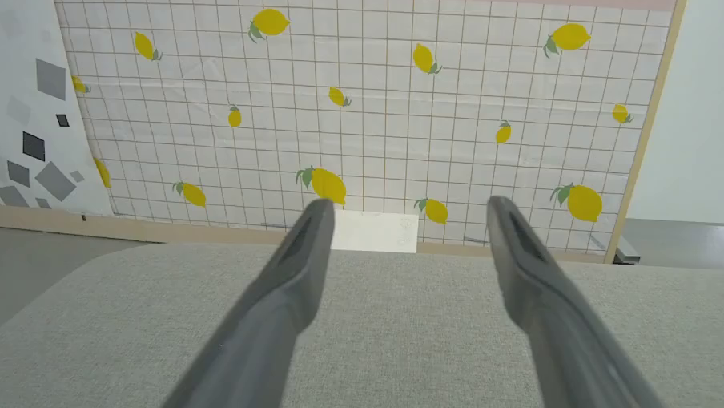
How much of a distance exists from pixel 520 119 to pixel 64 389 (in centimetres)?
81.5

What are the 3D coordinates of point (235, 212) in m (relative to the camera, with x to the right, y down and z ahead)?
(-0.321, 0.018, 1.032)

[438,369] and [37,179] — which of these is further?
[37,179]

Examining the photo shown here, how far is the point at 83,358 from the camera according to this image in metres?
0.304

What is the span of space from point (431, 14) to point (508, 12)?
14.9 cm

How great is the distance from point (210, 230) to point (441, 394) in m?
0.930

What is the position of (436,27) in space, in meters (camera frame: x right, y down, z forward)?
(0.146, -0.352, 0.760)

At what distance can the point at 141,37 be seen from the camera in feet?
2.820

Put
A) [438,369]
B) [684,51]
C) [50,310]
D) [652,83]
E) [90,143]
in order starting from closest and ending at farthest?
[438,369], [50,310], [652,83], [684,51], [90,143]

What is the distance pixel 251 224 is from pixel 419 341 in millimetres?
812

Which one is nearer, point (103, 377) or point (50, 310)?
point (103, 377)

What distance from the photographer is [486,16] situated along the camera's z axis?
0.735 meters

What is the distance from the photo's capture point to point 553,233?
915 millimetres

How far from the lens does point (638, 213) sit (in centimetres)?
105.1

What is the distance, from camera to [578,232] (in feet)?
2.970

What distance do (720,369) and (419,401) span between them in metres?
0.225

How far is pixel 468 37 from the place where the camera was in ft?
2.483

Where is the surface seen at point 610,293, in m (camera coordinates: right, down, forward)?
(0.231, 0.084, 0.351)

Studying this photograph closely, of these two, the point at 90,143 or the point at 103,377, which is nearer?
the point at 103,377

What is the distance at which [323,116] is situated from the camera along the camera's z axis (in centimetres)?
88.0

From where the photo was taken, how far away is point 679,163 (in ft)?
3.196

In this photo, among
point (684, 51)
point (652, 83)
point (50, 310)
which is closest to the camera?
point (50, 310)

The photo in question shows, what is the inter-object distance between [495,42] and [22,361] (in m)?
0.811
